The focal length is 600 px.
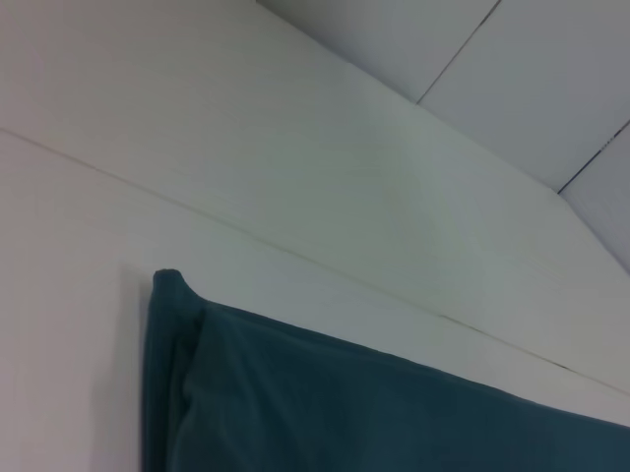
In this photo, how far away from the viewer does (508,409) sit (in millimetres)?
401

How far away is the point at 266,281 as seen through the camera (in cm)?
35.6

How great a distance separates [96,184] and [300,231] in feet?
0.497

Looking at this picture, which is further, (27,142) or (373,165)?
(373,165)

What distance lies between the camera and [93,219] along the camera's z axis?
305 mm

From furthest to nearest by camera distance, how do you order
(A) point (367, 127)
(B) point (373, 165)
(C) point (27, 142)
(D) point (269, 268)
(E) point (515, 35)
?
(E) point (515, 35) > (A) point (367, 127) > (B) point (373, 165) > (D) point (269, 268) > (C) point (27, 142)

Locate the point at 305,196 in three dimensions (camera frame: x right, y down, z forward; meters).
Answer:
(-0.002, -0.036, 0.483)

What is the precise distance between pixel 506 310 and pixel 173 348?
0.381 m

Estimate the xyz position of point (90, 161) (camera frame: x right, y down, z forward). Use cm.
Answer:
(-12.3, -4.4, 34.0)

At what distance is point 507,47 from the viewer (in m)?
0.991

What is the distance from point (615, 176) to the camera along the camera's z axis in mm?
1122

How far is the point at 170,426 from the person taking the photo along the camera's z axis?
0.234 m

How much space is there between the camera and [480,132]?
1084 millimetres

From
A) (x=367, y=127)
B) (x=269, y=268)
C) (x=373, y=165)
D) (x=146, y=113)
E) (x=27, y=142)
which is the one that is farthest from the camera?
(x=367, y=127)

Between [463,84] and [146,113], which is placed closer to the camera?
[146,113]

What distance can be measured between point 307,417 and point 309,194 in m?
0.241

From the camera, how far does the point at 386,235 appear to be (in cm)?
52.2

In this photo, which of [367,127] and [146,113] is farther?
[367,127]

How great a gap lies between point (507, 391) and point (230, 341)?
245mm

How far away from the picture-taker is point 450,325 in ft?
1.514

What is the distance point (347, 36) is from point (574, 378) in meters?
0.614

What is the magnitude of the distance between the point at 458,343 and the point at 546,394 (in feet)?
0.293

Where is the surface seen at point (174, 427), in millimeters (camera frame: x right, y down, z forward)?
(-52, 73, 234)
